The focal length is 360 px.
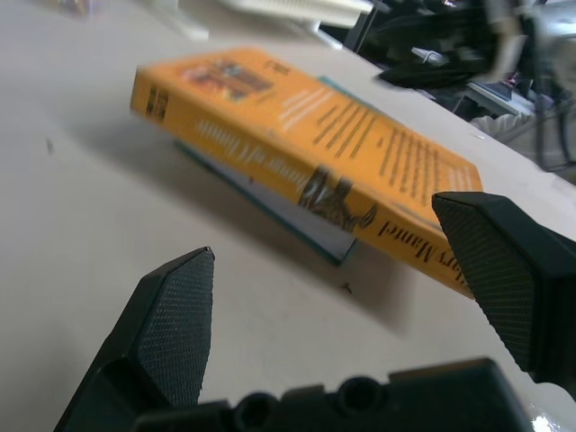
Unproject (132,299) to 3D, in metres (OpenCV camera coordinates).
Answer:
(-0.034, 0.018, 0.077)

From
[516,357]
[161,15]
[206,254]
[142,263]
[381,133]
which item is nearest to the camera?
[516,357]

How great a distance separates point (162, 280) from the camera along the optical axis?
80mm

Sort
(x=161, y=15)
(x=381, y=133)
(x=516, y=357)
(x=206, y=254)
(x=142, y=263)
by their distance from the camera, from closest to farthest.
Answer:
(x=516, y=357) < (x=206, y=254) < (x=142, y=263) < (x=381, y=133) < (x=161, y=15)

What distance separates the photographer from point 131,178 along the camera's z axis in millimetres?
191

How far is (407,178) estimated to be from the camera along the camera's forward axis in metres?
0.225

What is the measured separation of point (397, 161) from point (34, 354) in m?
0.221

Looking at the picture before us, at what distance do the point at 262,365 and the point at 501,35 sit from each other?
12.11 inches

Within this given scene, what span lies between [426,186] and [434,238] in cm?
5.6

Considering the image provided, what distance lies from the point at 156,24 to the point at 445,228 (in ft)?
1.204

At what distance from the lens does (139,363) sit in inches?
2.53

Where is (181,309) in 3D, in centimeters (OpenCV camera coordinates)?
(-2.5, 2.2, 8.4)

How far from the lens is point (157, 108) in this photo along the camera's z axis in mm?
202

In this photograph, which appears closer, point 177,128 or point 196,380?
point 196,380

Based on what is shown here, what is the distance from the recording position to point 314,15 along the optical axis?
0.599 meters

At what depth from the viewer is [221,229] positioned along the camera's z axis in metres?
0.201

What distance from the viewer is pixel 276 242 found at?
21.8 centimetres

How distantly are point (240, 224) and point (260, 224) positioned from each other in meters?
0.015

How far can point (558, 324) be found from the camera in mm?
64

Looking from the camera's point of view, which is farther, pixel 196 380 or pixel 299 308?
pixel 299 308

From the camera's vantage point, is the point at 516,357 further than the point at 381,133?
No

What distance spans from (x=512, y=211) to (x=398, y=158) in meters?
0.177

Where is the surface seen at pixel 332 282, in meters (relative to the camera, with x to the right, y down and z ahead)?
(0.027, 0.040, 0.218)
